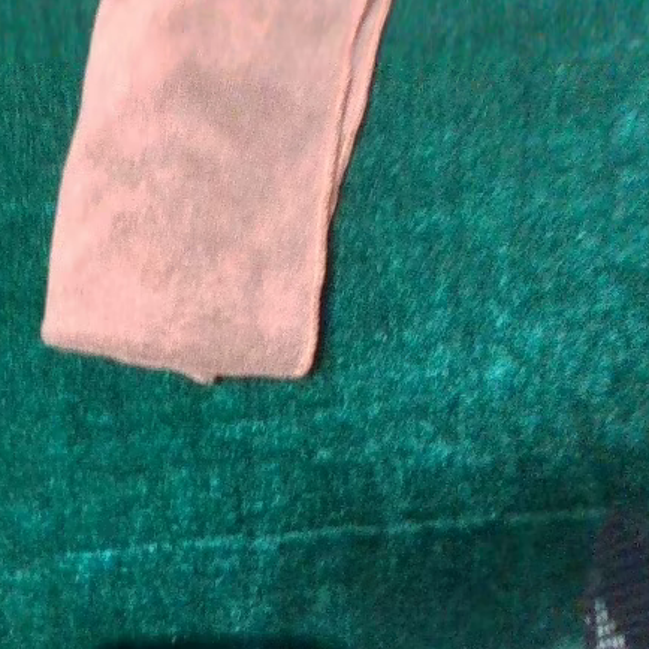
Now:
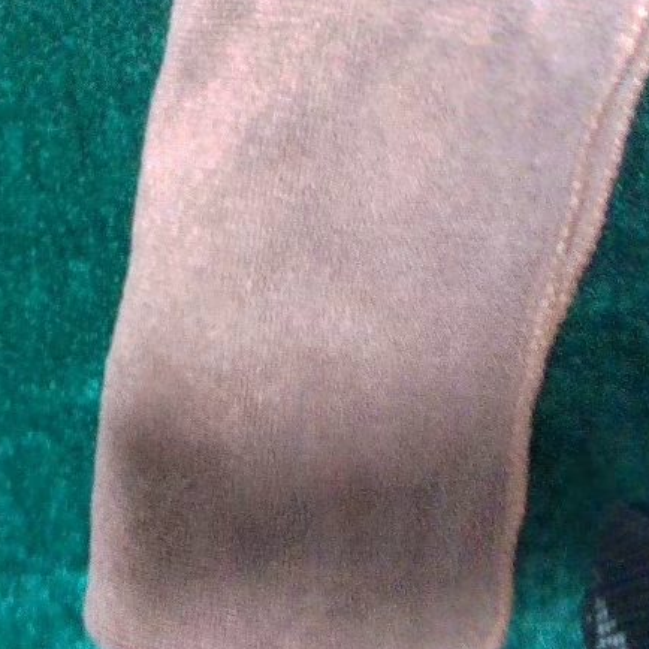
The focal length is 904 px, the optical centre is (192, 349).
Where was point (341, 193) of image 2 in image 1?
[206, 48]
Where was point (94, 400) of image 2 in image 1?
[51, 212]
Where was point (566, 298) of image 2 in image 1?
[348, 146]
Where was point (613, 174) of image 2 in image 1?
[371, 68]
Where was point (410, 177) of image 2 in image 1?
[245, 42]
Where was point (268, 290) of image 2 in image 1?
[163, 106]
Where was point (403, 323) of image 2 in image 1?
[244, 137]
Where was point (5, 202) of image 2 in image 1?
[0, 76]
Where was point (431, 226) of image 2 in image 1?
[259, 75]
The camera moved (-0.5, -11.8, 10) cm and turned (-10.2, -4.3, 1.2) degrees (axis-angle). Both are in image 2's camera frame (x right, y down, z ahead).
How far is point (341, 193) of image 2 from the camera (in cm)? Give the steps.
Same point in image 1: (206, 48)
Lens distortion: small
Corrected for the turn = (206, 48) rotated by (10.2, 4.3, -1.2) degrees = (270, -147)
Shift in y = -147 - 193 = -340 px
Pixels from centre = -147 - 349 = -496 px
Depth = (focal length · move down - pixels from centre · move ahead) / shift = (904 · (-11.8) - (-496) · 10) / (-340) = (-10667.2 - (-4960)) / (-340) = -5707.2 / (-340) = 16.8 cm
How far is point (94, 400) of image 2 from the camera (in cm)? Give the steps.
Same point in image 1: (51, 212)
Lens distortion: small
Corrected for the turn = (51, 212) rotated by (10.2, 4.3, -1.2) degrees = (111, 45)
Shift in y = 45 - 400 = -355 px
Pixels from centre = 45 - 349 = -304 px
Depth = (focal length · move down - pixels from centre · move ahead) / shift = (904 · (-11.8) - (-304) · 10) / (-355) = (-10667.2 - (-3040)) / (-355) = -7627.2 / (-355) = 21.5 cm
